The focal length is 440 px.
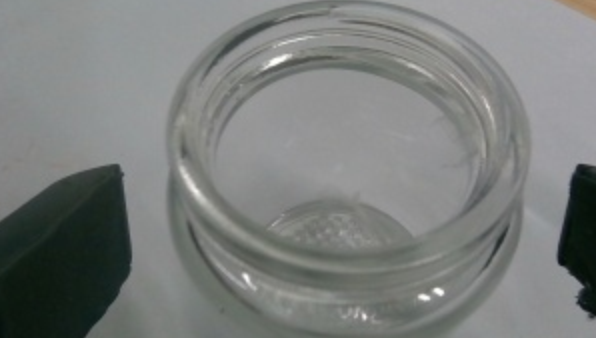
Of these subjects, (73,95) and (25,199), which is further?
(73,95)

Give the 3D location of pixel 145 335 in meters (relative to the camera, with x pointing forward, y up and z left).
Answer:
(0.153, -0.058, 0.053)

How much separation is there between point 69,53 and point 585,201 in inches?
9.82

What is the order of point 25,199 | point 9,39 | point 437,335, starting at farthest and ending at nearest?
point 9,39, point 25,199, point 437,335

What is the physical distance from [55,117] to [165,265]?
103mm

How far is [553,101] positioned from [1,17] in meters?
0.308

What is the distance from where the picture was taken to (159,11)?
25.6 centimetres

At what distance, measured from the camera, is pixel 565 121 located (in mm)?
193

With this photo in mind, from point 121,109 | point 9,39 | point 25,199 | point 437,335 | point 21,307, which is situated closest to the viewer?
point 21,307

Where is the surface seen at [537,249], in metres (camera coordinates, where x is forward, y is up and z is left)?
(0.161, -0.030, -0.089)

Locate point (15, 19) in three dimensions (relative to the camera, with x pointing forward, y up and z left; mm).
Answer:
(256, 90, 169)

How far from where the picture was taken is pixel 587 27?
222mm

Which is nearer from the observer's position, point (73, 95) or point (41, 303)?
point (41, 303)

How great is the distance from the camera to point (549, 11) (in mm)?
232

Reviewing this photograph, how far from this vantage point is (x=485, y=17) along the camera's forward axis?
0.779ft

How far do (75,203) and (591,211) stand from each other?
3.57 inches

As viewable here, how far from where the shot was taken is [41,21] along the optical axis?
25.4cm

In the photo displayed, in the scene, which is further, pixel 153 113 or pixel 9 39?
pixel 9 39

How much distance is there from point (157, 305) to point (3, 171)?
102 millimetres

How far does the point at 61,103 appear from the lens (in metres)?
0.217

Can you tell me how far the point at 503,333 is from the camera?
5.73 inches

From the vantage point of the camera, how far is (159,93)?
21.8 centimetres
